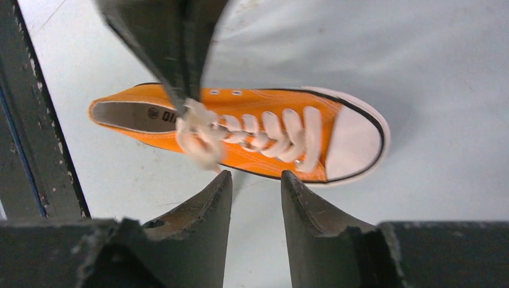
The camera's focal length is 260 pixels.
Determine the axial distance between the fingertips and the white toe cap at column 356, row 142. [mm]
Roughly 50 millimetres ahead of the tips.
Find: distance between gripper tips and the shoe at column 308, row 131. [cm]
About 6.7 centimetres straight-line.
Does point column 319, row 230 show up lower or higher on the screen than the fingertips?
In the frame, point column 319, row 230 appears lower than the fingertips.
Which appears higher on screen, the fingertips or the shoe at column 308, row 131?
The shoe at column 308, row 131 is higher in the image.
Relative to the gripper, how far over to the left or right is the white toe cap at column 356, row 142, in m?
Close to 0.080 metres right.
